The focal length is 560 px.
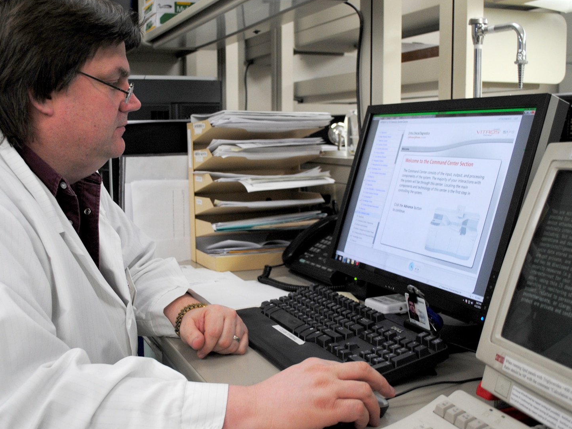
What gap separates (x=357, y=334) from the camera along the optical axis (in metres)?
0.84

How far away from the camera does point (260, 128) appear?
4.89ft

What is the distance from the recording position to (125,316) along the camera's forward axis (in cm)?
93

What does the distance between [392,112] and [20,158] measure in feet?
2.19

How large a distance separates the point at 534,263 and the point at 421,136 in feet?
1.32

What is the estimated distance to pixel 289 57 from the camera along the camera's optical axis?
2357mm

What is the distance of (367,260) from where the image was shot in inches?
41.4

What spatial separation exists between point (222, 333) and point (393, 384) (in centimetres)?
28

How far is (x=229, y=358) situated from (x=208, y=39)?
1636 mm

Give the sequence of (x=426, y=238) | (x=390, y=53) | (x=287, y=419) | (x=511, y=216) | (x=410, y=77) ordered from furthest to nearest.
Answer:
(x=410, y=77) > (x=390, y=53) > (x=426, y=238) > (x=511, y=216) > (x=287, y=419)

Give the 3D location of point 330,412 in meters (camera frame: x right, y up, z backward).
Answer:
(0.05, -0.22, -0.62)

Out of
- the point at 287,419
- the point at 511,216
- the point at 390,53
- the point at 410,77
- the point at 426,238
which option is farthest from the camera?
the point at 410,77

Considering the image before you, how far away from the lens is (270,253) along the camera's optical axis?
149cm

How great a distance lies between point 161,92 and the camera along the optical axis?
2059 mm

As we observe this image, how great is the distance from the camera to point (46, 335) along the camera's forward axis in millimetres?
611

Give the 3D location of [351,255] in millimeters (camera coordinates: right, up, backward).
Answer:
(126, -81, -1093)

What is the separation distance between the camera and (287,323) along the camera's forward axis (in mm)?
919

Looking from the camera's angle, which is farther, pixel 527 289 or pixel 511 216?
pixel 511 216

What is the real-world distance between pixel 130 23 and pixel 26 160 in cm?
29

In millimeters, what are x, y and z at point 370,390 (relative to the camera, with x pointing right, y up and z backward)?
(96, -202, -643)

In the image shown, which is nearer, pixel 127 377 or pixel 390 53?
pixel 127 377

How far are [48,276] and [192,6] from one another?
118 centimetres

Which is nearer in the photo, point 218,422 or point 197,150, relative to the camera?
point 218,422
